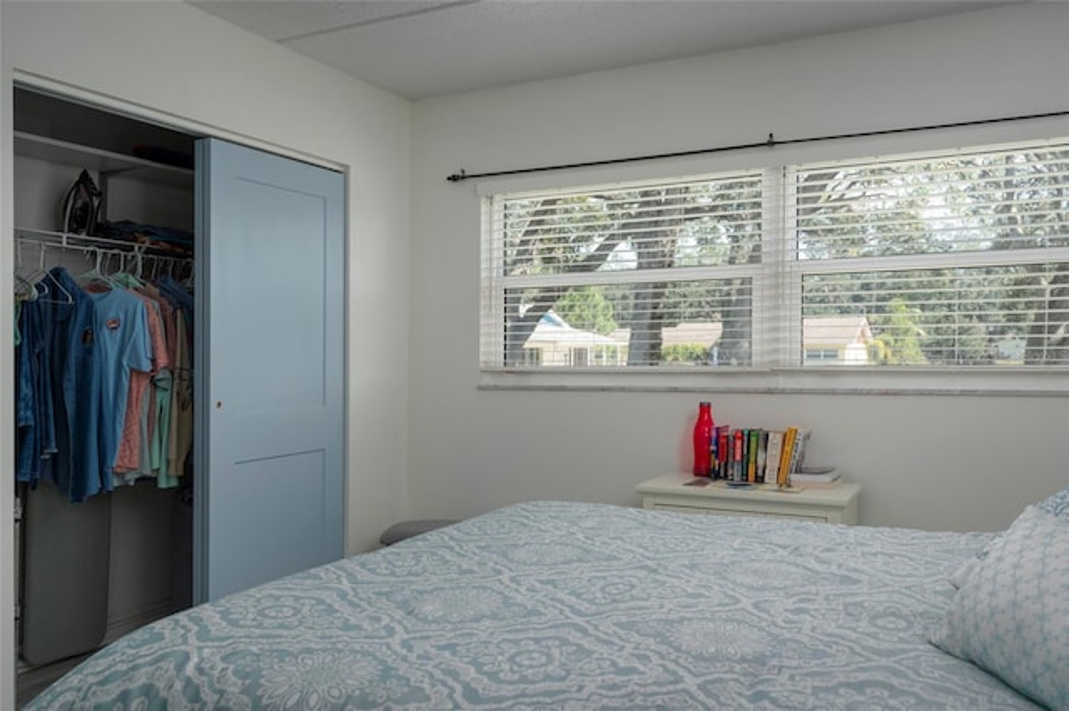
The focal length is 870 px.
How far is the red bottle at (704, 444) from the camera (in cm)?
353.3
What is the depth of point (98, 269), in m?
3.42
